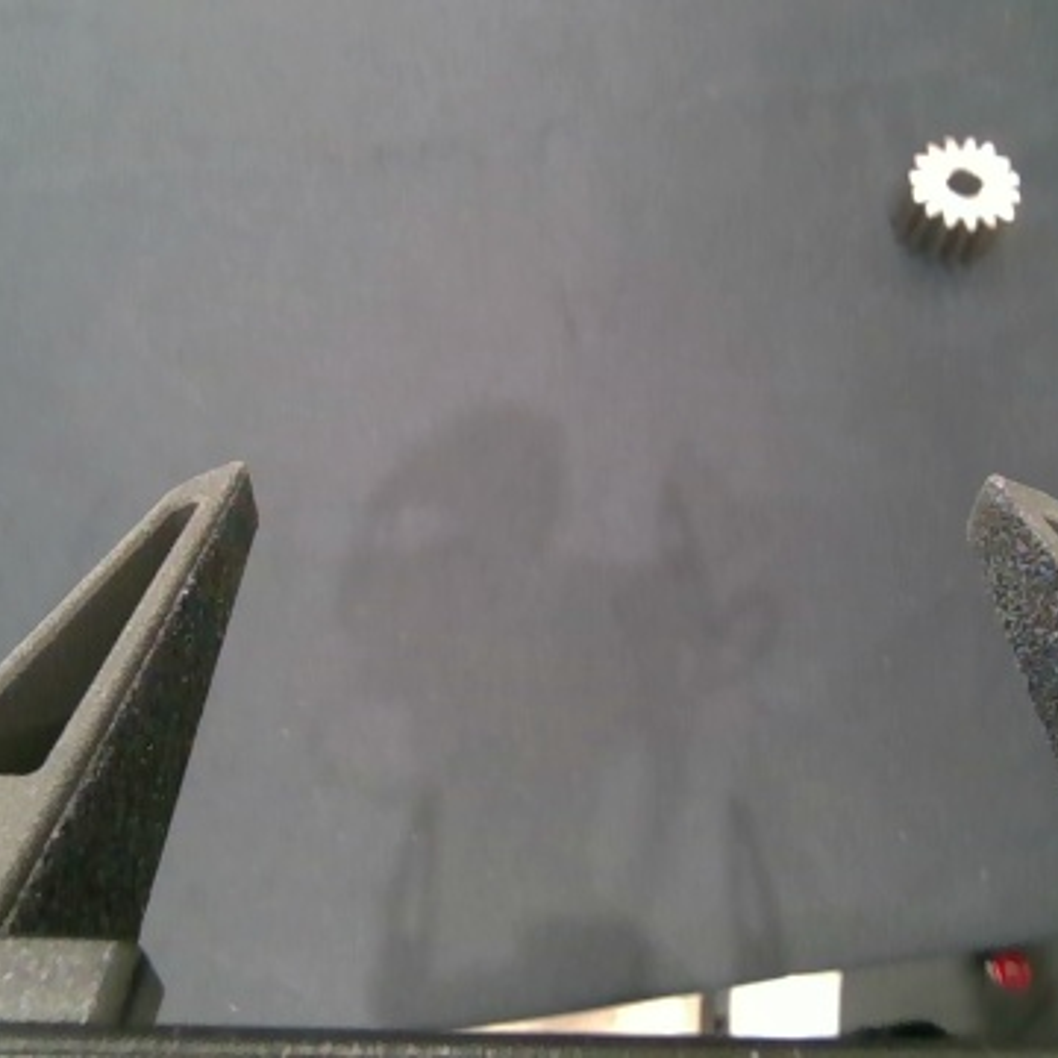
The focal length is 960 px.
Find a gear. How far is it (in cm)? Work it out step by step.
Position in the image: (962, 180)
Endpoints: (941, 257), (978, 146)
Apparent size = √((978 - 941)² + (257 - 146)²) = 117 px
True size ≈ 4.5 cm
Distance = focal length · true size / apparent size = 960 · 4.5 / 117 = 36.9 cm
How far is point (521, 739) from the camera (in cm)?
33.3
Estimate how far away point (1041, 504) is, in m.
0.116
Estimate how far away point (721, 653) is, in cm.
34.1
